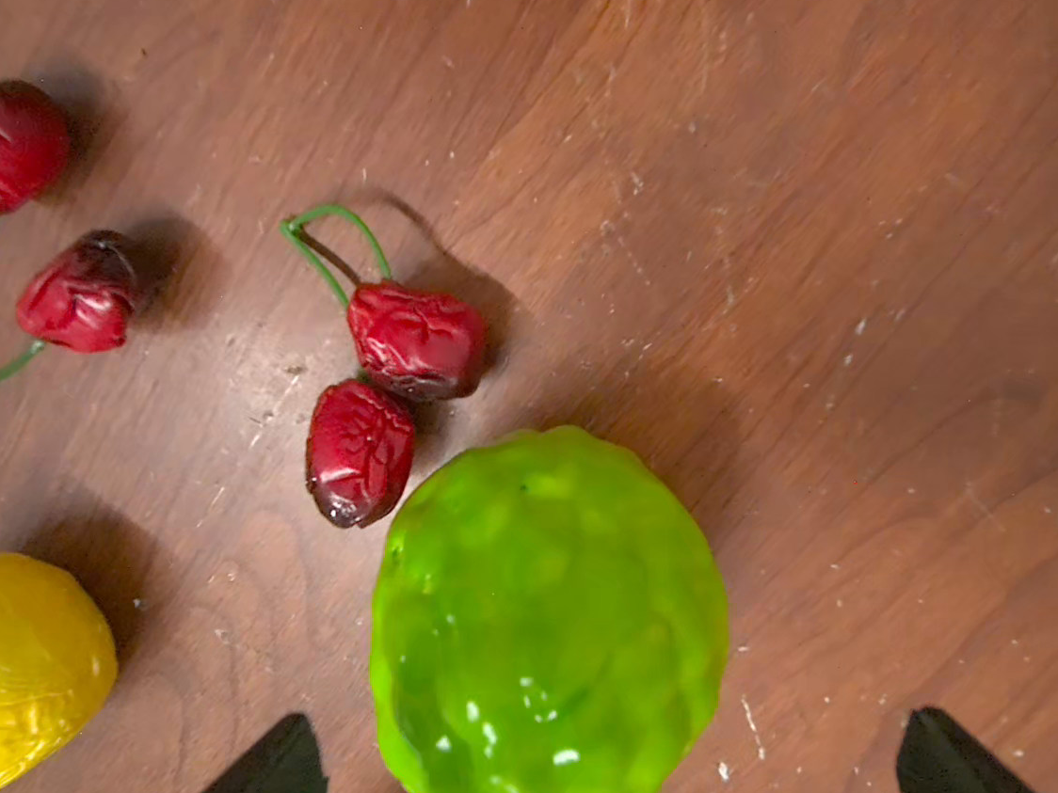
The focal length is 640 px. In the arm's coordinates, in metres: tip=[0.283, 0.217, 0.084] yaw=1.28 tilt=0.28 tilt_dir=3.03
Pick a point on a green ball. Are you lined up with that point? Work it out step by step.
Green ball: pixel (549, 613)
Where the gripper would land: (608, 700)
Gap right in the image ≈ -0.011 m
Gap up in the image ≈ 0.011 m
Image right, in the arm's axes = (cos(yaw), sin(yaw)) = (cos(1.28), sin(1.28)) = (0.287, 0.958)
Image up, in the arm's axes = (-sin(yaw), cos(yaw)) = (-0.958, 0.287)
Move = gap right × image right + gap up × image up = -0.011 × (0.287, 0.958) + 0.011 × (-0.958, 0.287) = (-0.014, -0.007) m
Goal = tip + move = (0.283, 0.217) + (-0.014, -0.007) = (0.269, 0.210) m
Distance to move = √((-0.014)² + (-0.007)²) = 0.016 m
Lined up (within 0.02 m)? 0.016 < 0.02, so yes
